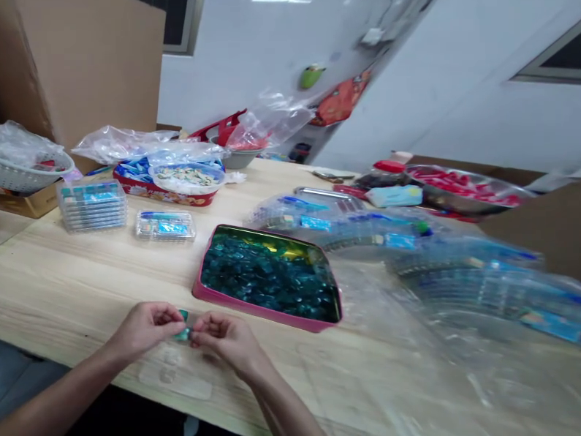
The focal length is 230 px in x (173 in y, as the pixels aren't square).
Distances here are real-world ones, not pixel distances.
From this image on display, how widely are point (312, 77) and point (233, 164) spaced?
1.26m

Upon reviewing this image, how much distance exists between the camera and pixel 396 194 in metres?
1.10

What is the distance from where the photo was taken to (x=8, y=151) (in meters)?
0.27

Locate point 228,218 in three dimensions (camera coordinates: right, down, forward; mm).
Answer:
(-154, 0, 694)

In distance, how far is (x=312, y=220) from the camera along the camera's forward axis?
0.65 meters

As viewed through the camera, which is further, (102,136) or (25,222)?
(102,136)

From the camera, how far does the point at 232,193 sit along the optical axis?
834mm

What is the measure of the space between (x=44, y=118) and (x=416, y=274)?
102.2 centimetres

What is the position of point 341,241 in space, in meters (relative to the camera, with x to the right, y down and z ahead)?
(0.100, 0.072, 0.663)

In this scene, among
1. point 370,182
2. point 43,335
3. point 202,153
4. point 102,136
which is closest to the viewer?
point 43,335

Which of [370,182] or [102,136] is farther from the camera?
[370,182]

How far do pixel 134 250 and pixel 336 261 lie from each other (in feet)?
1.48

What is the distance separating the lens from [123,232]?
468mm

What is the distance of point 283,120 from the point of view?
1.02 meters

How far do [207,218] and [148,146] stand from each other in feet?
1.44

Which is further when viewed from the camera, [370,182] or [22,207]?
[370,182]

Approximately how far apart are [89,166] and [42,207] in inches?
12.35

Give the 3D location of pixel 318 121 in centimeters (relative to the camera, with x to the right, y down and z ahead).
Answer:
(15.5, -82.5, 185.9)

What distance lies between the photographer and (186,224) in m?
0.56

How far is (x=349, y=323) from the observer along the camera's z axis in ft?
1.75

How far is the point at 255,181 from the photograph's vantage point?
0.99m

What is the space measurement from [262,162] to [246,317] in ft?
3.10

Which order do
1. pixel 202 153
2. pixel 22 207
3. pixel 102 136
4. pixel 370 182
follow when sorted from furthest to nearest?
pixel 370 182, pixel 202 153, pixel 102 136, pixel 22 207
